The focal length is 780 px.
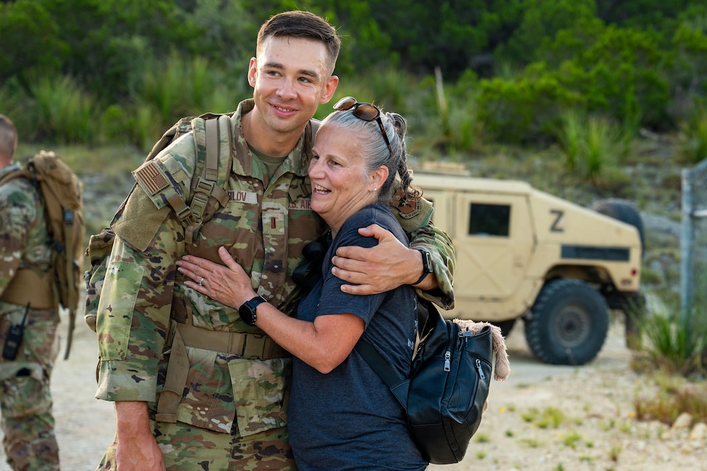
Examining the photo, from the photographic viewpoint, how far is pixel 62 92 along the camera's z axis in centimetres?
1588

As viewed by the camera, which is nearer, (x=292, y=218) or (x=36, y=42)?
(x=292, y=218)

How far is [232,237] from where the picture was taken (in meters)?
2.31

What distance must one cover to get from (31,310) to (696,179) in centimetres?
621

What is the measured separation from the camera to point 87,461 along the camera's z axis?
519 cm

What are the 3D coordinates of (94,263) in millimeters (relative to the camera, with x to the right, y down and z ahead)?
(-819, 88, 2453)

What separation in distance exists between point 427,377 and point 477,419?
0.18m

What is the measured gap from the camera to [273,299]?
7.73 ft

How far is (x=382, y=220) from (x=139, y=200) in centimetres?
69

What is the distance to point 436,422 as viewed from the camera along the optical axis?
2.09m

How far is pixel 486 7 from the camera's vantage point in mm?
23375

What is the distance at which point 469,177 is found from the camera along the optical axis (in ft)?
31.2

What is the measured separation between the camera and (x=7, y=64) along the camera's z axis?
16.6m

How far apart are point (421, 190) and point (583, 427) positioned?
4.19m

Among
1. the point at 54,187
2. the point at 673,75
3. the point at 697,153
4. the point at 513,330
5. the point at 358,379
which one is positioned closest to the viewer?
the point at 358,379

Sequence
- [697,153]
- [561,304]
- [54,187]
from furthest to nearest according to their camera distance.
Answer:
[697,153] > [561,304] > [54,187]

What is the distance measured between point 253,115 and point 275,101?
0.15 metres

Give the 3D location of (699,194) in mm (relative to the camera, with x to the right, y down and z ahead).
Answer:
(3523, -420, 7891)

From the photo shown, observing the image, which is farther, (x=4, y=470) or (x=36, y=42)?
(x=36, y=42)

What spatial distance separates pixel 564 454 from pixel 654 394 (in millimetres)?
1888

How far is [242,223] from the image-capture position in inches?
91.6

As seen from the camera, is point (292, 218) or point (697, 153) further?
point (697, 153)

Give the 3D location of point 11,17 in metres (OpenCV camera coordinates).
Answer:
(-7.35, -4.67, 16.66)
